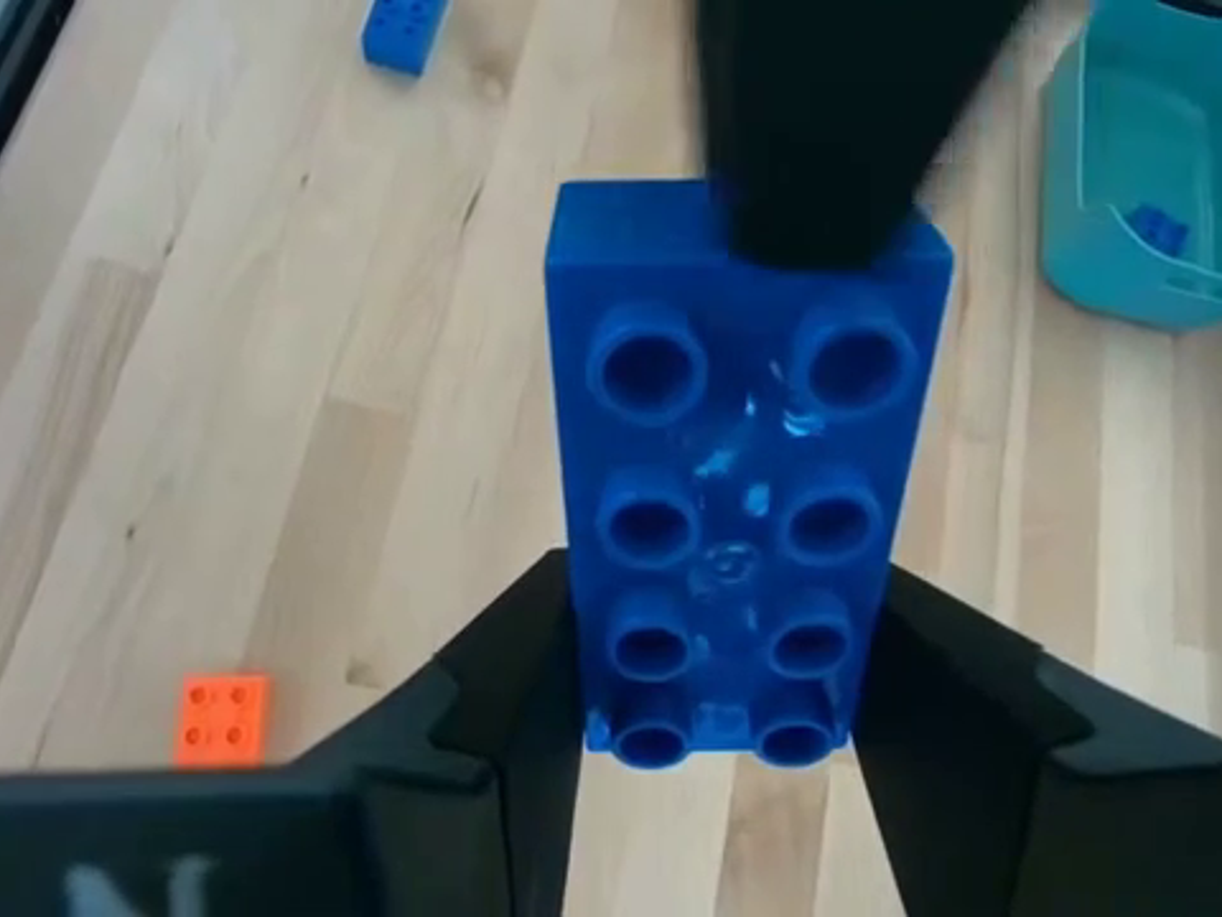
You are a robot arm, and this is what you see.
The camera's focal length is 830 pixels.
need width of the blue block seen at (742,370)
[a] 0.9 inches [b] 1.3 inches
[b]
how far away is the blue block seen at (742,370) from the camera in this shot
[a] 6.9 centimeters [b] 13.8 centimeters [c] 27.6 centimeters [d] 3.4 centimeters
[a]
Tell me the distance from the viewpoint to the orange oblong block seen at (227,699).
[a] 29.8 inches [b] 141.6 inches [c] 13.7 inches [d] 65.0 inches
[c]
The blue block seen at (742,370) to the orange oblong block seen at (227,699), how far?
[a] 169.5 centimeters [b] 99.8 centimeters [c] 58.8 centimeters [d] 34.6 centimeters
[d]
